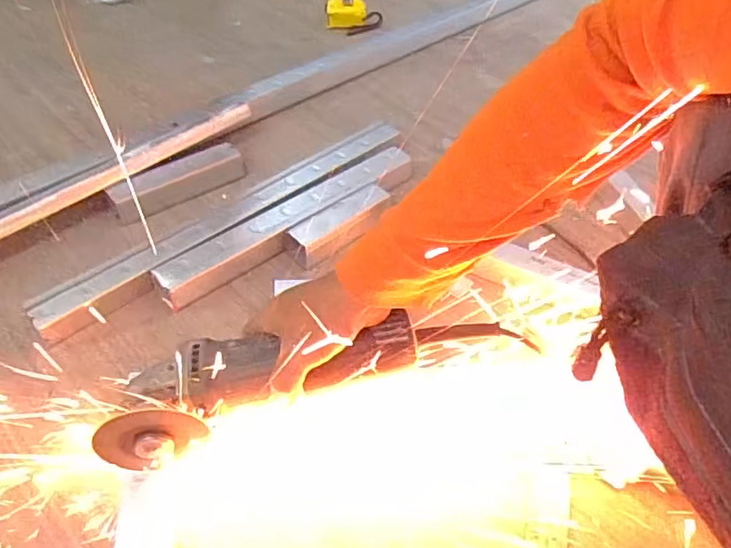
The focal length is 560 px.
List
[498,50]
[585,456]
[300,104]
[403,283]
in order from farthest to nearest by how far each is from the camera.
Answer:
[498,50] > [300,104] > [585,456] > [403,283]

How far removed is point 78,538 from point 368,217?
44.8 cm

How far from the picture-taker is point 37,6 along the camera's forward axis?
0.986 m

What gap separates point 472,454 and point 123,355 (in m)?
0.365

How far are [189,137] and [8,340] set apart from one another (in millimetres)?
333

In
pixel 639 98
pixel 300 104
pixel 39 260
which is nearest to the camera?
pixel 639 98

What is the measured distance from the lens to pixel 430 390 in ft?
1.760

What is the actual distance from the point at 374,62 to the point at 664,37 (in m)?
0.736

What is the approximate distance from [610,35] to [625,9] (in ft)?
0.046

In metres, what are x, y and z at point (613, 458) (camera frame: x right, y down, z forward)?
(0.238, 0.177, 0.537)

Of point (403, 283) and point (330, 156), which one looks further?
point (330, 156)

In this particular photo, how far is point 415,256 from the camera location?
1.297ft

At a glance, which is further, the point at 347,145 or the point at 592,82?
the point at 347,145

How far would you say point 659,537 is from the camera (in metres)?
0.499

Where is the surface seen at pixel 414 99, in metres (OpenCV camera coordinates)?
(0.086, -0.303, 0.975)

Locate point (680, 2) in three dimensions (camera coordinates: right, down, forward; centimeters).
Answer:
(15.7, -13.6, 27.9)

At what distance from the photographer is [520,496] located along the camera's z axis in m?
0.512

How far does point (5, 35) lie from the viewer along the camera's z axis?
0.938 metres

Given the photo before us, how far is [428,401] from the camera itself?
1.749 feet

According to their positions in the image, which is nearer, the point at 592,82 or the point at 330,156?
the point at 592,82

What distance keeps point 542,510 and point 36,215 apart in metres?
0.616

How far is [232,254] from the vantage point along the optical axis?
2.063 feet

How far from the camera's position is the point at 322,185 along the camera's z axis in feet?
2.361
